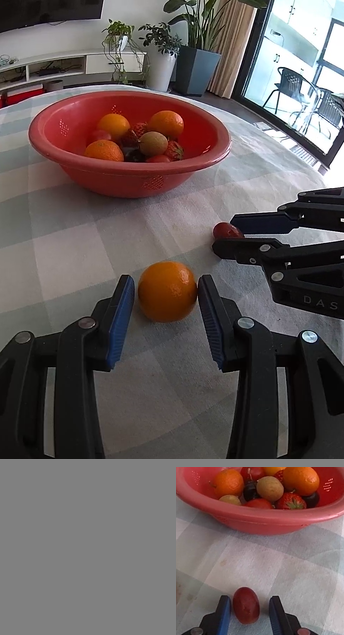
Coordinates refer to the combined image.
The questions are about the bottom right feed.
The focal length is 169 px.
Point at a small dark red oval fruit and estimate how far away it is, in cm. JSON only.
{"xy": [246, 605], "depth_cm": 11.5}
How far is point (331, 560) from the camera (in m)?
0.154
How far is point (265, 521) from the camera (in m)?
0.103
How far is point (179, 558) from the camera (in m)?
0.155
